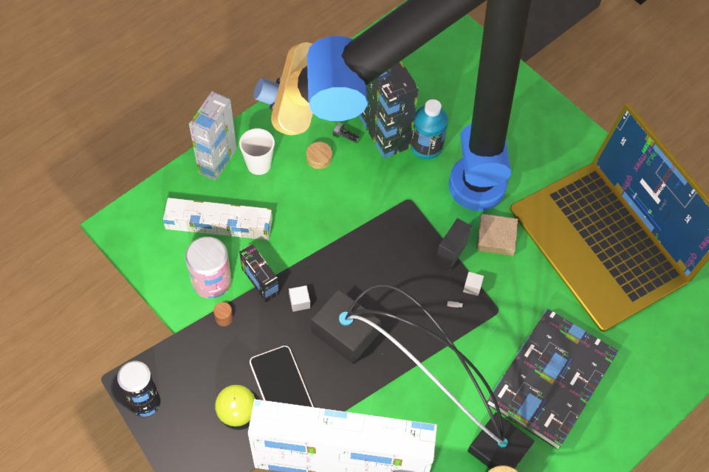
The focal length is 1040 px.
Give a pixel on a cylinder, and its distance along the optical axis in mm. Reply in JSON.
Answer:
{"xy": [223, 313], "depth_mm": 1854}

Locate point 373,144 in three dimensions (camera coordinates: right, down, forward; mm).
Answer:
(38, -183, 2081)

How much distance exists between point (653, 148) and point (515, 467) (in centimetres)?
62.7

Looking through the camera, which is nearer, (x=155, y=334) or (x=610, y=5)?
(x=155, y=334)

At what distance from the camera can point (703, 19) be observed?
120.13 inches

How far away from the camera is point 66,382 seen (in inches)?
97.25

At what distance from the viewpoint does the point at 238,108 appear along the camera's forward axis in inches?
112.45

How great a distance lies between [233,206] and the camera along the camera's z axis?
1960mm

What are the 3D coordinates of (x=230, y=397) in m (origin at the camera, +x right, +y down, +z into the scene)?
(-0.208, 0.271, 1.753)

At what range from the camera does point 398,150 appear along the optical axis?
206.4cm

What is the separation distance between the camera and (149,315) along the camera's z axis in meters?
2.558

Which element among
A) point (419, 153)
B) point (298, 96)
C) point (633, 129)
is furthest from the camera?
point (419, 153)

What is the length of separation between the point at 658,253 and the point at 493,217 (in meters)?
0.317

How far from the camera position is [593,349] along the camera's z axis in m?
1.861

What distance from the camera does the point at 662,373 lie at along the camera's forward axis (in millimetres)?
1867

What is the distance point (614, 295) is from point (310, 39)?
1.386m

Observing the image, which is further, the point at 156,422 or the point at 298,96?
the point at 156,422

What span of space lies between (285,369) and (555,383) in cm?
47.4
